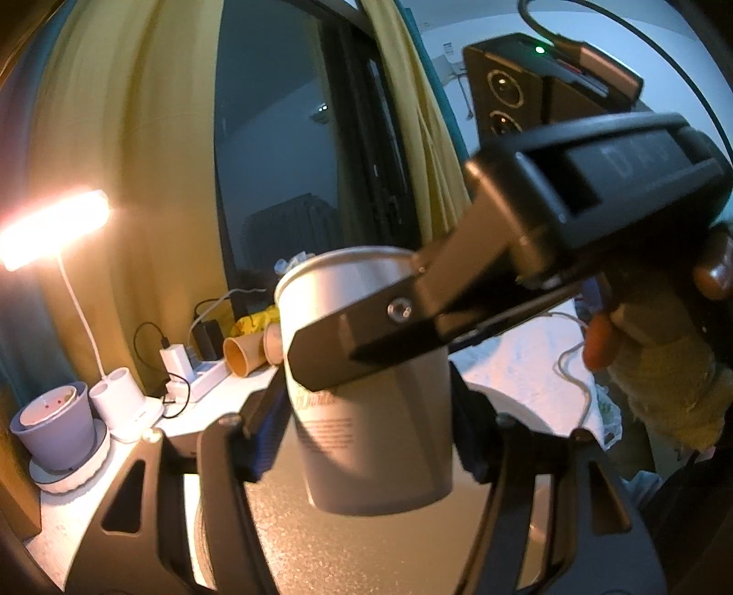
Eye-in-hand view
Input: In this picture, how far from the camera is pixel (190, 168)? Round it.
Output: That's 0.40m.
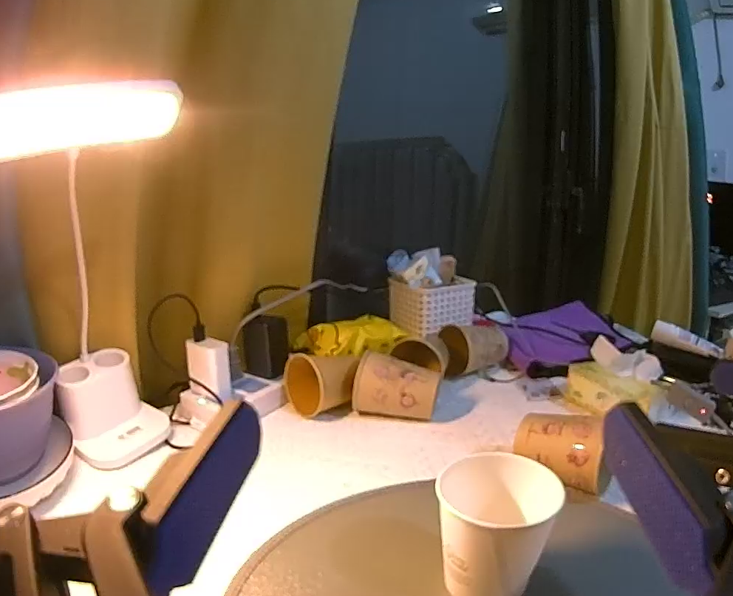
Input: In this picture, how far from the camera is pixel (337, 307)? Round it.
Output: That's 0.71m.
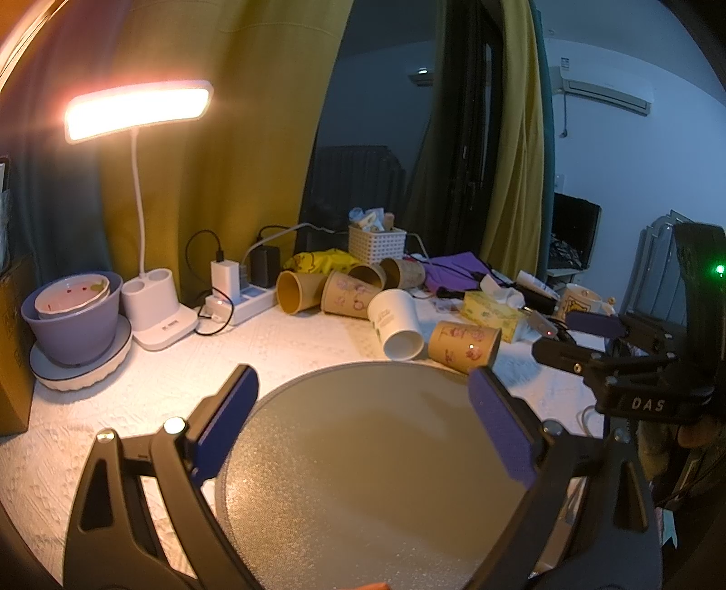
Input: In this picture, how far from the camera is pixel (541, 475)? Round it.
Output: That's 0.05m.
